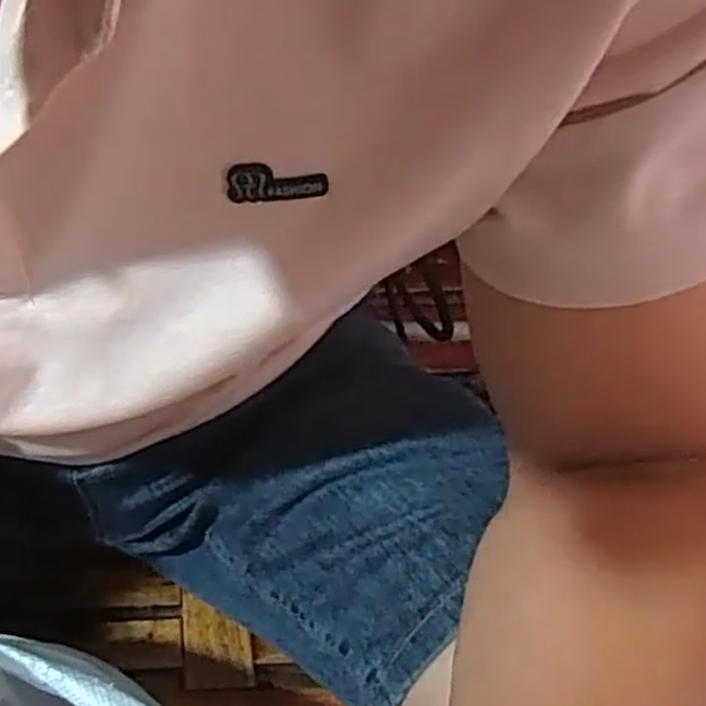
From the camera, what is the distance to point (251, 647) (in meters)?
0.520

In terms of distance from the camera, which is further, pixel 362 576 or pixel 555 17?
pixel 362 576

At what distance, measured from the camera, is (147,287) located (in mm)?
274

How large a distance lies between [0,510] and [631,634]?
34.2 cm

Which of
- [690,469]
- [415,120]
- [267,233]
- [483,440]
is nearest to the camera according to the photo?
[415,120]

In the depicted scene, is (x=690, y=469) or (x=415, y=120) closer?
(x=415, y=120)

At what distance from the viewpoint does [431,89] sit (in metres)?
0.230

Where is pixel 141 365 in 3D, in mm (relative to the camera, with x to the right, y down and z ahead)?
(-77, 4, 283)

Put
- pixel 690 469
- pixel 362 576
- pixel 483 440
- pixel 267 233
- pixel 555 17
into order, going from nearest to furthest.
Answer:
1. pixel 555 17
2. pixel 267 233
3. pixel 690 469
4. pixel 362 576
5. pixel 483 440

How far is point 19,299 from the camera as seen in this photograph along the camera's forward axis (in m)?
0.276

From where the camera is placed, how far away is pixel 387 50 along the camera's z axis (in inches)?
8.94

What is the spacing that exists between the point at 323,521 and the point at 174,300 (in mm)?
180

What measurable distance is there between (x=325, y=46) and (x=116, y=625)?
1.366 feet

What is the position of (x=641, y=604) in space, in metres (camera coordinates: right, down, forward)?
(0.088, 0.080, 0.263)

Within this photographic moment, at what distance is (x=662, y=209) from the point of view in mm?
252

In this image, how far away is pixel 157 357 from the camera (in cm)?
28.1

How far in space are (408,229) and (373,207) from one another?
0.012m

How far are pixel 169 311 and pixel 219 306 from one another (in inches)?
0.74

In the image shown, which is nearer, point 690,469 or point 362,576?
point 690,469

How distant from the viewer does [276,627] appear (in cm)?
42.9

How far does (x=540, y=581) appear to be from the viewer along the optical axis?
278mm

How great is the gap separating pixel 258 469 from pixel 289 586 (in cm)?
6.5

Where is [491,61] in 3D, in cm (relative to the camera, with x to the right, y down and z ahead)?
(3.1, -6.9, 22.2)
